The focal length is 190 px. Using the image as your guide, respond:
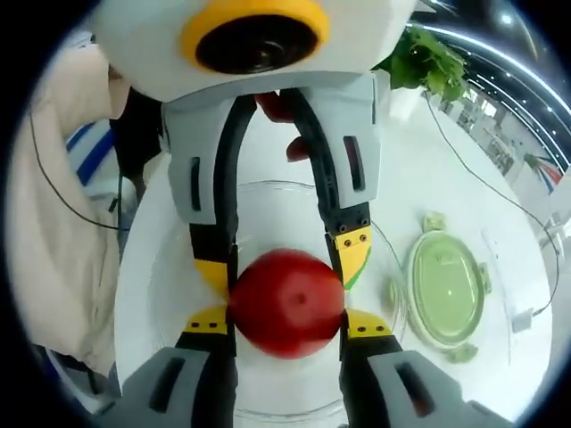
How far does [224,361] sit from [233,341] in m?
0.024

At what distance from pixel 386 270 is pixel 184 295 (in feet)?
0.672

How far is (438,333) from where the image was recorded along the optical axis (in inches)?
5.38

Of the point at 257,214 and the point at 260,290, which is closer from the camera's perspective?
the point at 260,290

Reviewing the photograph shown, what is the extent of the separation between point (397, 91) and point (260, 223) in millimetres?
479

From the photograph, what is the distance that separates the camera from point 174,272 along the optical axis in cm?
15.6

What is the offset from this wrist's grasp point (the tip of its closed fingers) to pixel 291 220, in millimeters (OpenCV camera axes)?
(-16, -55, 78)

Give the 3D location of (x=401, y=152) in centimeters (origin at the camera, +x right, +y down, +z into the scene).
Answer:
(21.1, -13.5, 32.1)

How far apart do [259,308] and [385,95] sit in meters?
0.551

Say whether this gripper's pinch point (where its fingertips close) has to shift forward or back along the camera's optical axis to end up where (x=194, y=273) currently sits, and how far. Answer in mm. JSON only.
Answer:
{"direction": "forward", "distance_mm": 32}

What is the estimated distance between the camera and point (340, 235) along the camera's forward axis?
105mm

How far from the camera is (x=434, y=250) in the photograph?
19.7 cm

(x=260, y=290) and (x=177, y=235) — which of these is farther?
(x=177, y=235)

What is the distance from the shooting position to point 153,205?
7.81 inches

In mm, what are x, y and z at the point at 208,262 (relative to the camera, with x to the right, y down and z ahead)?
(-53, 26, 105)

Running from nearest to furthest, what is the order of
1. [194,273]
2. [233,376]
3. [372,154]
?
1. [233,376]
2. [372,154]
3. [194,273]

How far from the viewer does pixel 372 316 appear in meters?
0.090

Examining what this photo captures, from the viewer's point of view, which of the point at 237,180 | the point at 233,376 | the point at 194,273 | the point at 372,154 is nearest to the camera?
the point at 233,376

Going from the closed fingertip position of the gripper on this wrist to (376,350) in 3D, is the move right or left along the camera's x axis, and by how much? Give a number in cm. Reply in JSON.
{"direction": "right", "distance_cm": 2.3}

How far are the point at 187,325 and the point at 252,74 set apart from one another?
0.372 ft

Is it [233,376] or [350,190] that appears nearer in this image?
[233,376]

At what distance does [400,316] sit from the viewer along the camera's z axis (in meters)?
0.150

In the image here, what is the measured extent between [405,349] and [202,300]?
201 millimetres

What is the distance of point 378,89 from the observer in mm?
391

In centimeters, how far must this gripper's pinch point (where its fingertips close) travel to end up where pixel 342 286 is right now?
2.3

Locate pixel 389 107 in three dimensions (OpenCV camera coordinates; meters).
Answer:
(0.263, -0.318, 0.416)

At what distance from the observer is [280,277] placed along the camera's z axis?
0.098 m
